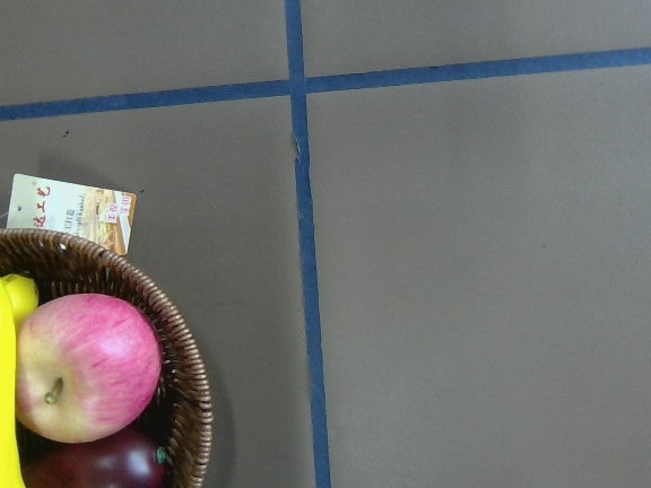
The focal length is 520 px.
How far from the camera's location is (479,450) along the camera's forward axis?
0.340 meters

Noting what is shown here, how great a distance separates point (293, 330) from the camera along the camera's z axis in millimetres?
348

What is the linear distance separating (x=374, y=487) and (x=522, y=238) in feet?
0.626

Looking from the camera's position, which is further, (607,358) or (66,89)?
(66,89)

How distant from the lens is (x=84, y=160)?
35.7cm

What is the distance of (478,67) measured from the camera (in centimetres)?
32.8

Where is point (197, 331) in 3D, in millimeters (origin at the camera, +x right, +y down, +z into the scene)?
(-87, 59, 354)

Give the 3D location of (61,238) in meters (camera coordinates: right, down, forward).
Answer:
(-0.157, -0.003, 0.314)

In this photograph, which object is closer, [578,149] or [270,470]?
[578,149]

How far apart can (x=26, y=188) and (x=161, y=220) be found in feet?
0.270

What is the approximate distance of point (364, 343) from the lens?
34.4 cm

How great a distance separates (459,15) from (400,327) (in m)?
0.202

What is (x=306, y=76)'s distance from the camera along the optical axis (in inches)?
13.34

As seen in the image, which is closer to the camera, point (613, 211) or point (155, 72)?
point (613, 211)

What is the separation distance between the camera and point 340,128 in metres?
0.338

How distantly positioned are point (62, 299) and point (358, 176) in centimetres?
19.0

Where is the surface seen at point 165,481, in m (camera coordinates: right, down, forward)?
(-0.099, 0.148, 0.326)

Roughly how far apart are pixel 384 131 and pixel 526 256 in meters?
0.121

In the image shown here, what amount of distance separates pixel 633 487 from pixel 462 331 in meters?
0.148

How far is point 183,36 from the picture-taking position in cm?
34.6

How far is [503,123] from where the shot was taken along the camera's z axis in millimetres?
327
